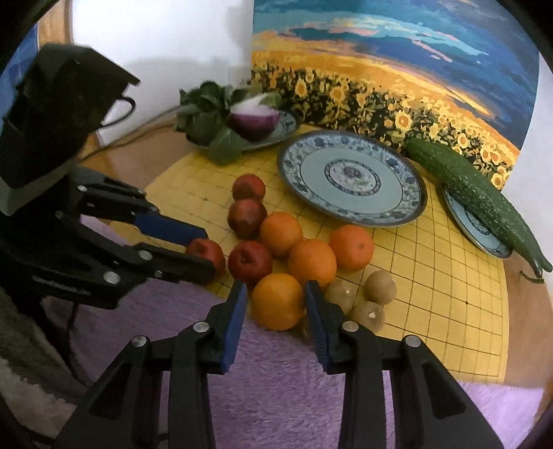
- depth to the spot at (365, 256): 14.3cm.
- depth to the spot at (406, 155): 28.2cm.
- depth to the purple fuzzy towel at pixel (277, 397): 9.9cm.
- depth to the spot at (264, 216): 17.2cm.
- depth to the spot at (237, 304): 9.7cm.
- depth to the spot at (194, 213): 20.0cm.
